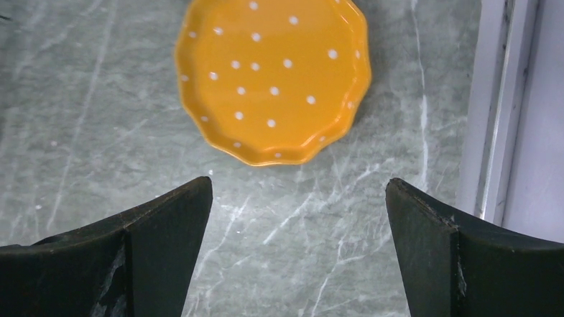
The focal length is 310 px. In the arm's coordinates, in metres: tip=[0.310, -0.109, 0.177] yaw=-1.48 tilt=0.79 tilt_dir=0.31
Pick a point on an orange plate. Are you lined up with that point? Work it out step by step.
Orange plate: at (274, 64)
Spot straight below the gripper: (343, 147)
Offset right in the picture ≈ -0.068 m
Offset up in the picture ≈ 0.082 m
Picture right, in the arm's axes = (cos(yaw), sin(yaw)) = (cos(-1.48), sin(-1.48)) = (0.091, -0.996)
Picture up, in the arm's axes = (-sin(yaw), cos(yaw)) = (0.996, 0.091)
Move = offset right * picture right + offset up * picture up = -0.068 * (0.091, -0.996) + 0.082 * (0.996, 0.091) = (0.075, 0.075) m
New position = tip + move = (0.310, -0.109) + (0.075, 0.075) = (0.385, -0.034) m
Length of the move = sqrt(0.075^2 + 0.075^2) = 0.106 m
Lined up (within 0.02 m)? 0.106 >= 0.02, so no
